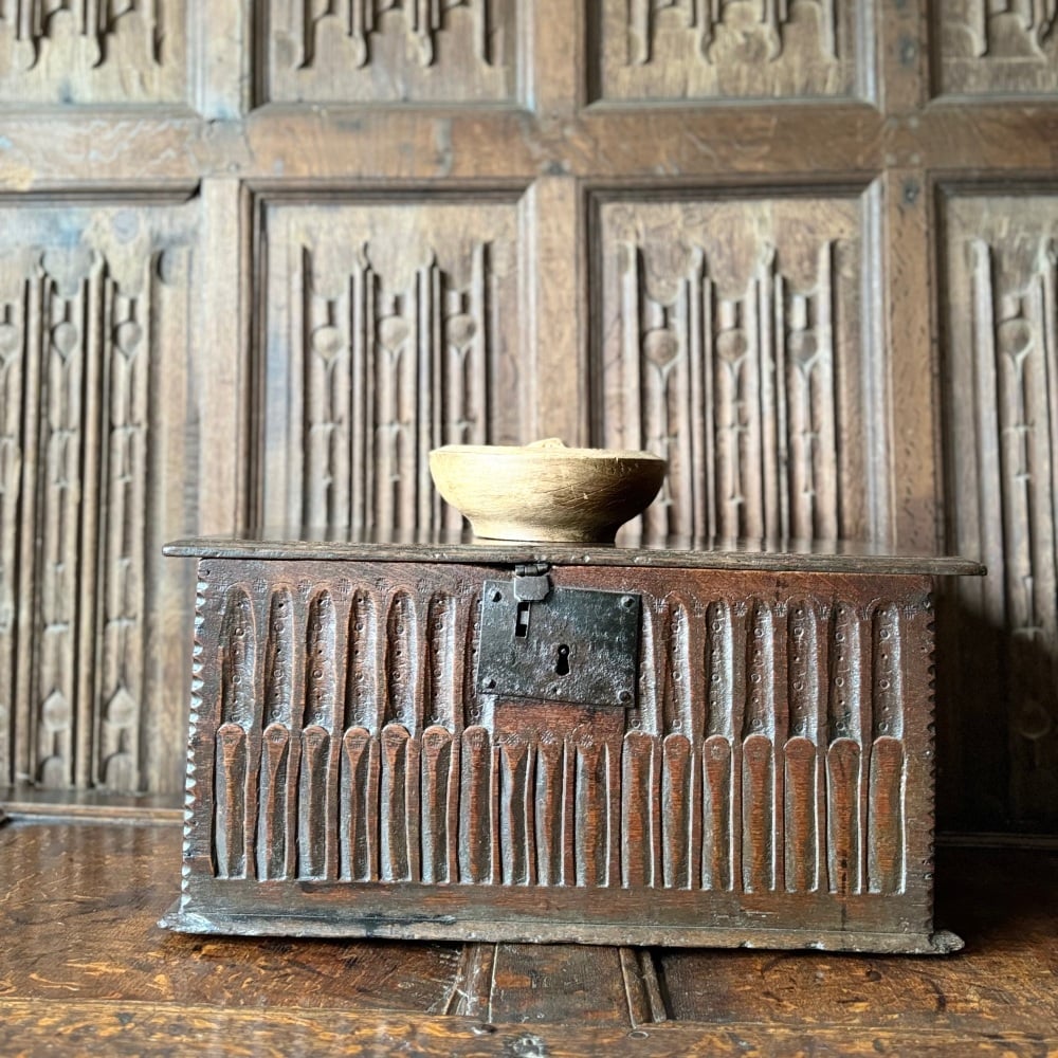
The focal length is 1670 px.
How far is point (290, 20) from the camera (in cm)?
162.2
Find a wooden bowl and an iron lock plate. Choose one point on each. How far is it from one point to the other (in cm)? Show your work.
Wooden bowl: at (546, 489), depth ≈ 126.9 cm
Iron lock plate: at (558, 642), depth ≈ 125.0 cm
Offset in the image plane ≈ 11.6 cm
Depth offset = 126.9 - 125.0 = 1.9 cm
Straight-line distance = √(offset in the image plane² + depth offset²) = √(11.6² + 1.9²) = 11.8 cm
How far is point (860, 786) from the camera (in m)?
1.243
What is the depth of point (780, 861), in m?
1.247
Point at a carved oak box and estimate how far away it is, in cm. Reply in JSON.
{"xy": [559, 743], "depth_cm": 125.2}
